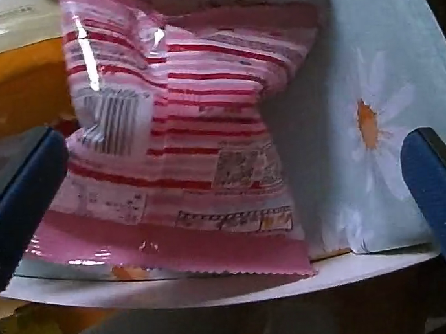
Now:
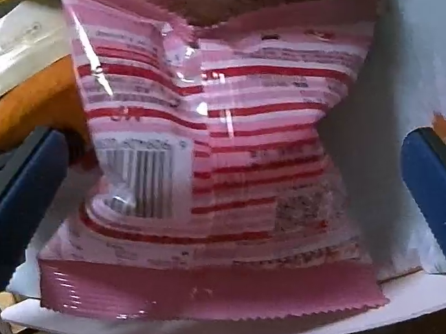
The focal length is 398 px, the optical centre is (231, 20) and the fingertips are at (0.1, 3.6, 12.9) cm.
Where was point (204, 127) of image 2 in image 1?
[164, 86]
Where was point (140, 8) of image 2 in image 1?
out of view
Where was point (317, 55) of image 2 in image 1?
[262, 45]
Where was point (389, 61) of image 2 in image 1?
[325, 62]
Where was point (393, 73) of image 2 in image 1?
[328, 72]
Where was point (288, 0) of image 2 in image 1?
[243, 5]
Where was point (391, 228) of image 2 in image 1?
[321, 206]
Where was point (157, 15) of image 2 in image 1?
[134, 4]
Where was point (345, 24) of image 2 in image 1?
[291, 28]
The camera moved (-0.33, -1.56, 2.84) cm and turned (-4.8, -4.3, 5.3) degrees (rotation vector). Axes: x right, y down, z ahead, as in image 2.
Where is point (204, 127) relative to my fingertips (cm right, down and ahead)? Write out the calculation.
Same point in image 1: (164, 86)
Lens distortion: small
With the camera's turn undone = (164, 86) rotated by (4.8, 4.3, -5.3) degrees = (200, 56)
Parallax in y = 56 - 127 = -71 px
Pixels from centre = 56 - 20 = 36 px
Depth = (focal length * move down - pixels from centre * move ahead) / parallax = (398 * (-1.56) - 36 * 2.84) / (-71) = (-620.88 - 102.24) / (-71) = -723.12 / (-71) = 10.2 cm
Right of the camera = (x - centre x) * depth / focal length = (204 - 231) * 10.2 / 398 = -0.7 cm
Down from the camera = (y - centre y) * depth / focal length = (127 - 20) * 10.2 / 398 = 2.7 cm
From the fingertips = (right, down, depth) - fingertips = (-0.7, 2.7, 10.2) - (0.1, 3.6, 12.9) = (-0.8, -0.9, -2.7) cm
Between the fingers? maybe
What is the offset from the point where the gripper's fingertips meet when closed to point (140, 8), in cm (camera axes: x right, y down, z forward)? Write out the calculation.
Same point in image 1: out of view, so can't triangulate
Depth by eye ≈ 13.0 cm
Right of the camera = (x - centre x) * depth / focal length = (140 - 231) * 13.0 / 398 = -3.0 cm
Down from the camera = (y - centre y) * depth / focal length = (8 - 20) * 13.0 / 398 = -0.4 cm
From the fingertips = (right, down, depth) - fingertips = (-3.0, -0.4, 13.0) - (0.1, 3.6, 12.9) = (-3.1, -4.0, 0.1) cm
Between the fingers? no
